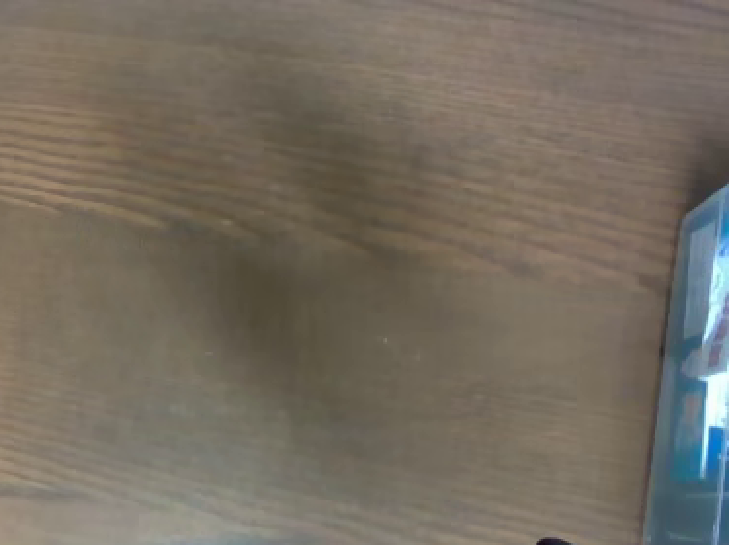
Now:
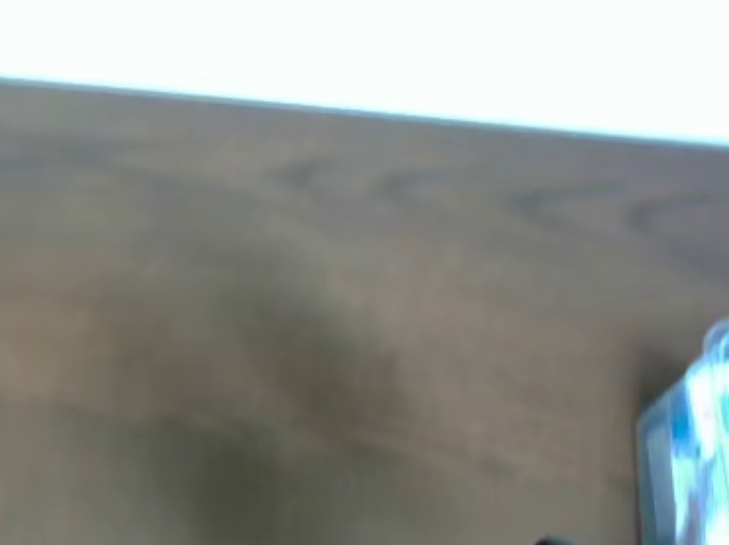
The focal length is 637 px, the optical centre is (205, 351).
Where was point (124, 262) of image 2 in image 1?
[124, 48]
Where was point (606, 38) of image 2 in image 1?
out of view
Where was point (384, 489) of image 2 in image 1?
[404, 294]
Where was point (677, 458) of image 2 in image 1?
[721, 257]
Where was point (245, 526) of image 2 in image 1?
[260, 333]
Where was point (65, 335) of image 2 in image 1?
[65, 136]
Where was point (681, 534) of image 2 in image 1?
[709, 335]
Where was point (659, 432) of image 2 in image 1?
[706, 229]
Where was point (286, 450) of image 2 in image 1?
[303, 255]
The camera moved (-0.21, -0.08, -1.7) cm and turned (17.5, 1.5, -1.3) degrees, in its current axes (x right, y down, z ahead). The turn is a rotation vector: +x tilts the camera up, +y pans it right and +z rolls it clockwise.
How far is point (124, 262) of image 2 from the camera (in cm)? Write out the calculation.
In image 1: (124, 48)
Lens distortion: small
Without the rotation = (124, 48) rotated by (-17.5, -1.5, 1.3) degrees = (119, 260)
Disparity in x = 119 − 124 = -5 px, too small to triangulate
Estimated depth ≈ 51.5 cm
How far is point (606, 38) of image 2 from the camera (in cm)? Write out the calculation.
In image 1: out of view, so can't triangulate
Estimated depth ≈ 50.9 cm
